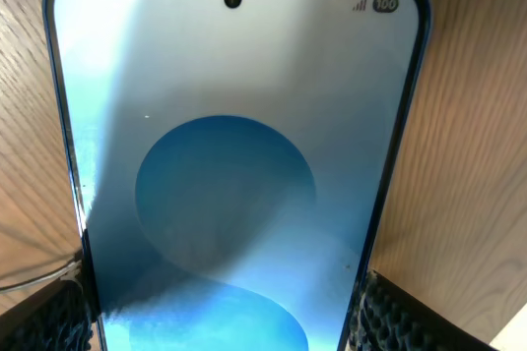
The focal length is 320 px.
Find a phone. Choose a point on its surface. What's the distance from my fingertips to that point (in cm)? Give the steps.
Where the fingertips would meet: pixel (223, 287), depth ≈ 9.5 cm
Phone: pixel (235, 95), depth ≈ 6.9 cm
Forward = object depth - fingertip depth = 6.9 - 9.5 = -2.6 cm
Right of the fingertips ≈ 0.3 cm
Down from the fingertips ≈ -5.1 cm
Total distance = sqrt(forward^2 + right^2 + down^2) = sqrt((-2.6)^2 + 0.3^2 + (-5.1)^2) = 5.7 cm
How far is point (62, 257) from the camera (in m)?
0.260
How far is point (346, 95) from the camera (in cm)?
6.9
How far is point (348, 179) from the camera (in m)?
0.076
